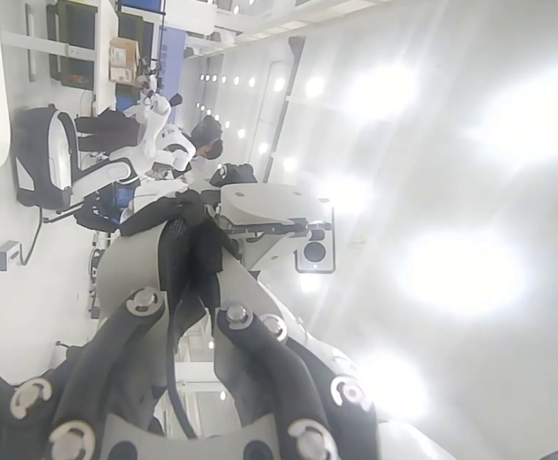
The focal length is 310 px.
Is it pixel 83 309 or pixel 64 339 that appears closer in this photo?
pixel 64 339

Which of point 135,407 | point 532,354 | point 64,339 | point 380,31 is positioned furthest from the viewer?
point 380,31

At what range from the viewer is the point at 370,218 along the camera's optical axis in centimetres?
506.9

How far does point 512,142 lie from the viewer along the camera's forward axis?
405.9 centimetres

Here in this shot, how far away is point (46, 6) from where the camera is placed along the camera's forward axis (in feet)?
6.48

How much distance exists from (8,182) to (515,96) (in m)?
4.83

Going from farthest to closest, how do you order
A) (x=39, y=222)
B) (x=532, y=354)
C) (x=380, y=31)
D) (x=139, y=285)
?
1. (x=380, y=31)
2. (x=532, y=354)
3. (x=39, y=222)
4. (x=139, y=285)

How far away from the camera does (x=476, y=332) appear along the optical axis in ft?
13.58

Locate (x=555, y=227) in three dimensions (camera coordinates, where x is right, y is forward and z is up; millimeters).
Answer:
(2495, 3812, 18)

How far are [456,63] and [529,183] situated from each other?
5.412ft

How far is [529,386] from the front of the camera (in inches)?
150.28

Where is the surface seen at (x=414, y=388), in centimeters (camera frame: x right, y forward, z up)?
(155.9, 450.3, -198.4)

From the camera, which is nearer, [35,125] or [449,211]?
[35,125]

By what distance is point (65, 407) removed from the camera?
5.6cm

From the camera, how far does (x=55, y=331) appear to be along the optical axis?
284.5cm

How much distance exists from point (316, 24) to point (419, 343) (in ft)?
17.31

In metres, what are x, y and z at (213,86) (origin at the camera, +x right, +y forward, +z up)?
(-1.412, 6.327, 2.914)

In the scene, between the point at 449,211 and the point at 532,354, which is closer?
the point at 532,354

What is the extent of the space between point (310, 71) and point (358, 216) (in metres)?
2.75

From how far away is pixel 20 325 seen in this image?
1970 mm

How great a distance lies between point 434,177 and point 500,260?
115.2 centimetres

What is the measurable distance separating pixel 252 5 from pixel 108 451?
24.252 ft

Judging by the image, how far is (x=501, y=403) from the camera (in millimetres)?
3941
